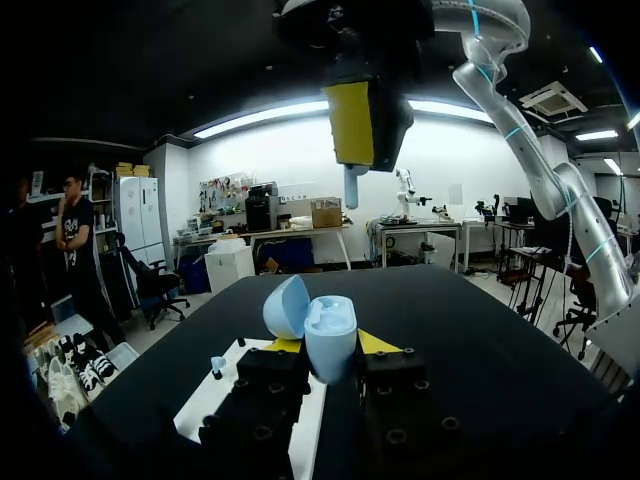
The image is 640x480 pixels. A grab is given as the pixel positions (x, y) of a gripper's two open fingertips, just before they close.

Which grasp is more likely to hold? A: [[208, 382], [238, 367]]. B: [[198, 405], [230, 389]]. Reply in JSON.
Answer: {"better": "A", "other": "misses"}

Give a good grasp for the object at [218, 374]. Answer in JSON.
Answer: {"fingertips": [[208, 367], [234, 379]]}

